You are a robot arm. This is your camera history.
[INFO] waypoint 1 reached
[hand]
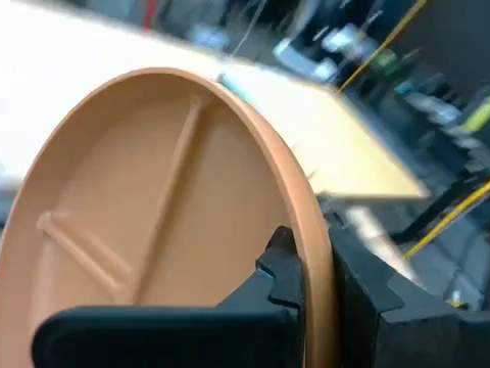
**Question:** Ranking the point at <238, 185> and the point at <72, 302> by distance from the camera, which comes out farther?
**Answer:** The point at <72, 302>

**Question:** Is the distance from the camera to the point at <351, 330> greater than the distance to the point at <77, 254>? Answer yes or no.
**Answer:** No

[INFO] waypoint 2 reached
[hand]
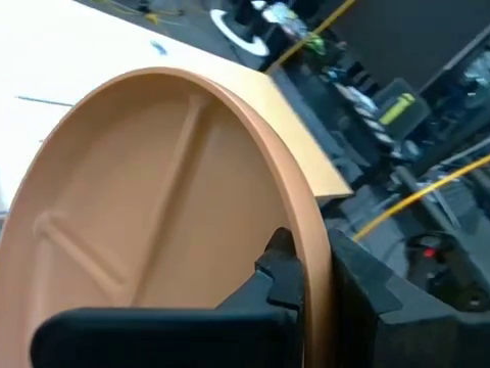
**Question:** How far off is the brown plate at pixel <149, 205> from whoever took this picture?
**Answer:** 0.16 m

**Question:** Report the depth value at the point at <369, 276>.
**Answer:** 0.07 m

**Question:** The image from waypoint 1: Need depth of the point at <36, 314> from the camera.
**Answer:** 0.18 m

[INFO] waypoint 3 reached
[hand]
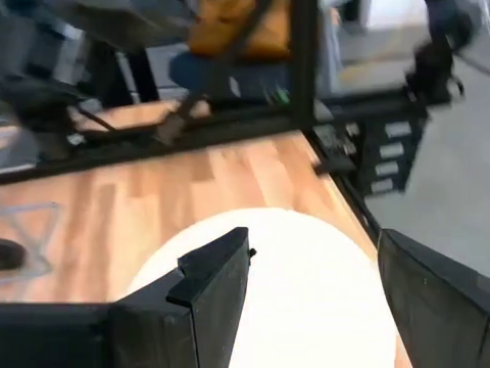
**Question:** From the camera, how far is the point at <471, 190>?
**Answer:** 1.31 m

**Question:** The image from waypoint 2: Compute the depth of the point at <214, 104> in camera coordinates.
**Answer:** 0.13 m

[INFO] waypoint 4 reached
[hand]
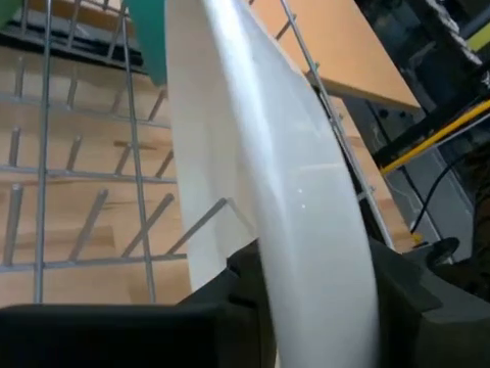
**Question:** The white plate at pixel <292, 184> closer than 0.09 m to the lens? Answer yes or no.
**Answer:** Yes

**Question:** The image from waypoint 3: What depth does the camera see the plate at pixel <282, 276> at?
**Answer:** 0.34 m

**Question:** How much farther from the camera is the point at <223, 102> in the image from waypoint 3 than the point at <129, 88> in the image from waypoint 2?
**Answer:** 0.43 m

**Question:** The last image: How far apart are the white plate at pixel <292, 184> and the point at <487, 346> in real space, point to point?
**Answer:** 0.04 m

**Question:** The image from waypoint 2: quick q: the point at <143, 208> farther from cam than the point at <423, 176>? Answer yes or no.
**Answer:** No

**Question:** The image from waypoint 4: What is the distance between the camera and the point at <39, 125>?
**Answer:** 0.30 m

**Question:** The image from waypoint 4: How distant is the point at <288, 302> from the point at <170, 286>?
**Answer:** 0.25 m

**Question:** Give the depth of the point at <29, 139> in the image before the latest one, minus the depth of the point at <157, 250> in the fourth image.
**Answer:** 0.25 m

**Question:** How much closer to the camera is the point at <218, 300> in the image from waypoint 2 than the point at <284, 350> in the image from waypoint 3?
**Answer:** 0.15 m

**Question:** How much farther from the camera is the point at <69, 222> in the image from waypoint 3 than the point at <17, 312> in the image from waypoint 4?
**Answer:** 0.40 m

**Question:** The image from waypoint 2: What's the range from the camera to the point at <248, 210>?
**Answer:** 0.12 m

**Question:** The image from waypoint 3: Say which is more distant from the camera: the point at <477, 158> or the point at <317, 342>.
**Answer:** The point at <477, 158>

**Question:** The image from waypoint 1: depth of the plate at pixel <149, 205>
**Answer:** 0.16 m

